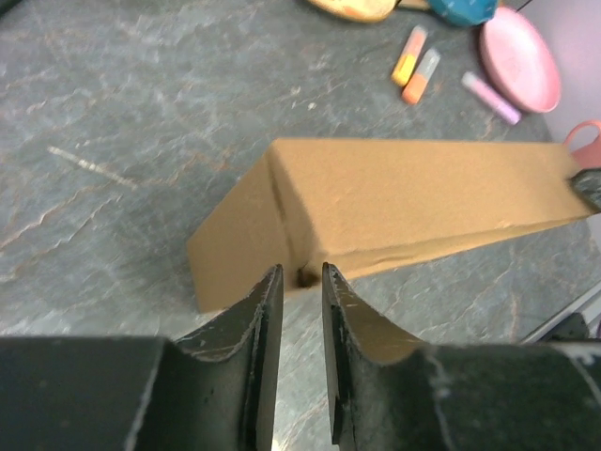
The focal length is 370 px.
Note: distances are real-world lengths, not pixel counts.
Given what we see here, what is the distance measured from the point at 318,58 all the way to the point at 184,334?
336 mm

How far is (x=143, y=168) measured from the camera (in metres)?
0.307

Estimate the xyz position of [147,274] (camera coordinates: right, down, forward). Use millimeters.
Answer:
(-124, 38, 289)

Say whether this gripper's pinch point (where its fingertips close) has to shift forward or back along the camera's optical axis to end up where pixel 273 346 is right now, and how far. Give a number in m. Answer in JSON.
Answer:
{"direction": "back", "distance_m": 0.020}

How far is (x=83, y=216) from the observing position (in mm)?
277

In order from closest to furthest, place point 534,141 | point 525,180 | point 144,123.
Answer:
point 525,180 < point 144,123 < point 534,141

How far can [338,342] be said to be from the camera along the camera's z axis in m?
0.099

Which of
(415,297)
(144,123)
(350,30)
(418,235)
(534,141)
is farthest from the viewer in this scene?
(534,141)

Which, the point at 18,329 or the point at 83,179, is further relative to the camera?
the point at 83,179

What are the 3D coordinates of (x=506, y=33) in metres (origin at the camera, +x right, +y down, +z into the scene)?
(0.353, -0.340, 0.640)

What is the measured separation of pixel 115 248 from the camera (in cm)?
28.2

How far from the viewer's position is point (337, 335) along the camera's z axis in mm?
102

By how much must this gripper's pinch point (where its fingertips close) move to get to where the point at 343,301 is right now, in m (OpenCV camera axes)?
(0.012, 0.002, -0.046)

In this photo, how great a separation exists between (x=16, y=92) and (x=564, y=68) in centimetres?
81.5

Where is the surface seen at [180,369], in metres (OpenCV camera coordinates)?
(-0.014, 0.016, 0.041)

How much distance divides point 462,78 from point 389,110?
0.609 feet

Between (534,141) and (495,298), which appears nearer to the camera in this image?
(495,298)

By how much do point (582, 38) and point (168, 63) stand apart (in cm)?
69.9

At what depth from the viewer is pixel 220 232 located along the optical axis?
0.231 metres

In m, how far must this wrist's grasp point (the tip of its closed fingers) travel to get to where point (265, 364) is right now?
0.050

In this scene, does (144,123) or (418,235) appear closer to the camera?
(418,235)

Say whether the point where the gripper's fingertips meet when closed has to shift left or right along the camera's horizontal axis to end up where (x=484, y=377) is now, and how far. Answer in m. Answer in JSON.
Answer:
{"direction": "right", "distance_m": 0.017}

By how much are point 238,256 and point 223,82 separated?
0.224m

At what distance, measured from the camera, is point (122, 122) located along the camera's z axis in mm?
308

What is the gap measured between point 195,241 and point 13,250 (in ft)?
0.401

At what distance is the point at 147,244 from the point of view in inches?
11.58

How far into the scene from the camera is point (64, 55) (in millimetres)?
299
